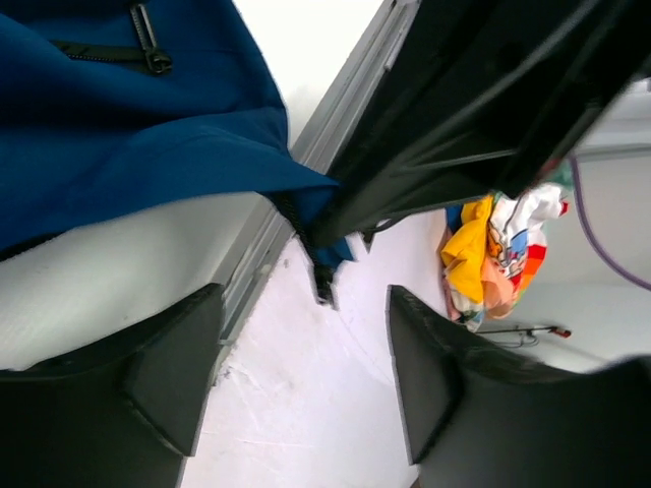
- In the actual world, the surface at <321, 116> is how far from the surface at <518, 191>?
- 0.267 m
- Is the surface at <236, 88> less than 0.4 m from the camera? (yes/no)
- Yes
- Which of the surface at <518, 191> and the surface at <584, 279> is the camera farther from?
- The surface at <584, 279>
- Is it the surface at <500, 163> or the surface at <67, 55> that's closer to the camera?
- The surface at <500, 163>
